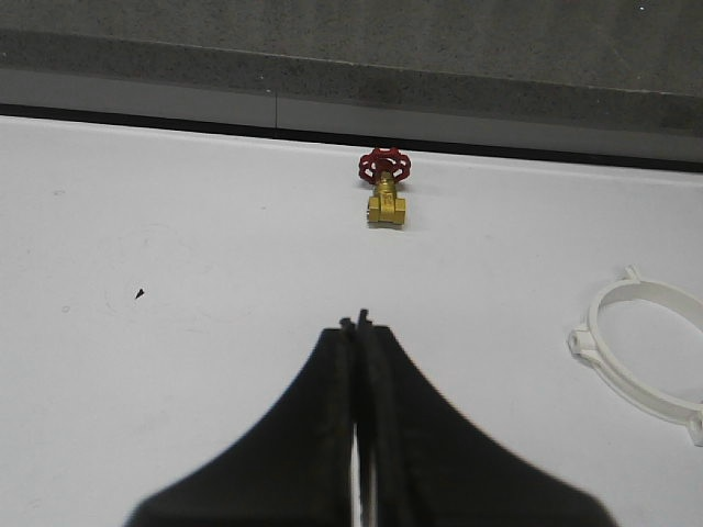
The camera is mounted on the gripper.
Operator: What's the camera-distance offset of pixel (651, 103) beyond pixel (125, 403)?
A: 31.9 cm
B: 21.0 cm
C: 73.3 cm
D: 48.4 cm
Robot: B
Operator: Given pixel (233, 57) and pixel (146, 425), return the one farther from the camera.
A: pixel (233, 57)
B: pixel (146, 425)
Robot: A
Operator: Guess how far pixel (352, 254) is from the lens.
A: 119.7 cm
B: 47.5 cm
C: 75.4 cm
Robot: B
Operator: depth from camera for pixel (258, 24)
A: 35.1 cm
B: 76.3 cm
C: 23.9 cm
D: 51.8 cm
Robot: D
